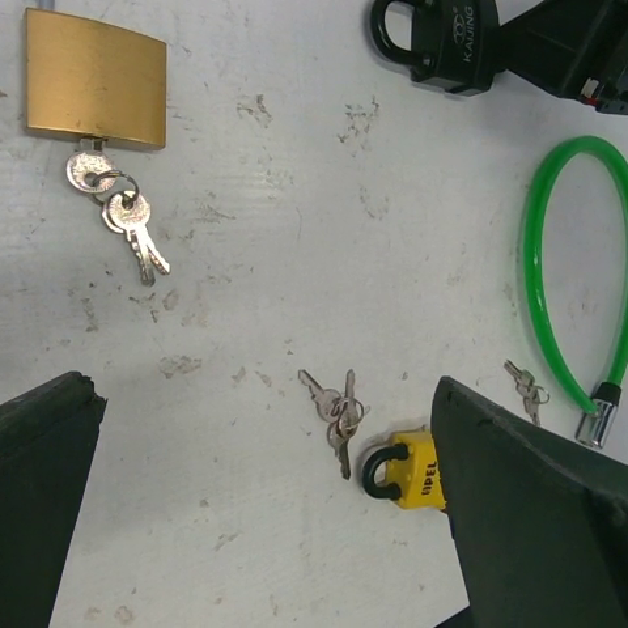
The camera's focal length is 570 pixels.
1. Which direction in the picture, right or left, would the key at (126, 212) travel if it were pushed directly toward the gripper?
right
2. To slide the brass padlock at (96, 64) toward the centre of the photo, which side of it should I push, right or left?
left
